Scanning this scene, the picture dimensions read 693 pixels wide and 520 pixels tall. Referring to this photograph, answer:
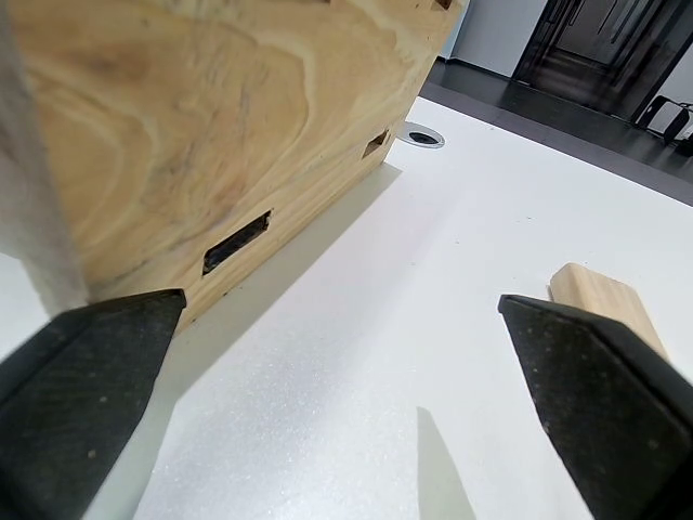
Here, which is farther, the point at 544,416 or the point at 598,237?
the point at 598,237

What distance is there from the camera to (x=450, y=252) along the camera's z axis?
20.0cm

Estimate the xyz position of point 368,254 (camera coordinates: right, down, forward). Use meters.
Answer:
(0.013, -0.014, 0.183)

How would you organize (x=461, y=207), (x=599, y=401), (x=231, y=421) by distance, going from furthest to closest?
(x=461, y=207)
(x=231, y=421)
(x=599, y=401)

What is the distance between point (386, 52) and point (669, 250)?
0.29m

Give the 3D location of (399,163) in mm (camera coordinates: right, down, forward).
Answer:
(46, -97, 276)

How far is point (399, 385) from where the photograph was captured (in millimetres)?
131

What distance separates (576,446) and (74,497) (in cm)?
9.4

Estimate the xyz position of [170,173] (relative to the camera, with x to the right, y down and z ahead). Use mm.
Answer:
(-38, -23, 72)

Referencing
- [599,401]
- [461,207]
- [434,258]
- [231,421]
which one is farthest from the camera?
[461,207]

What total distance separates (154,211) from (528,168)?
35.4 centimetres

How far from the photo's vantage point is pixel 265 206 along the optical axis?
0.13 metres

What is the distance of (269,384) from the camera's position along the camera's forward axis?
0.12 metres

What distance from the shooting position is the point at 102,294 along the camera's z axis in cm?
7.0

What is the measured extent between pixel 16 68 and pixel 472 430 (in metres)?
0.15

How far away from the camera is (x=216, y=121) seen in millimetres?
74

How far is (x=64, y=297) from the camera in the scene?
0.243 feet

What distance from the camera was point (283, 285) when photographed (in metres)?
0.15

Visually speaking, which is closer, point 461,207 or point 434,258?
point 434,258

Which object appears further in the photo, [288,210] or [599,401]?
[288,210]

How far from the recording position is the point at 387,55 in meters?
0.14

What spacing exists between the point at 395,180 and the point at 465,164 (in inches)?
3.60

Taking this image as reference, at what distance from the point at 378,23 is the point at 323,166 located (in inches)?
2.32
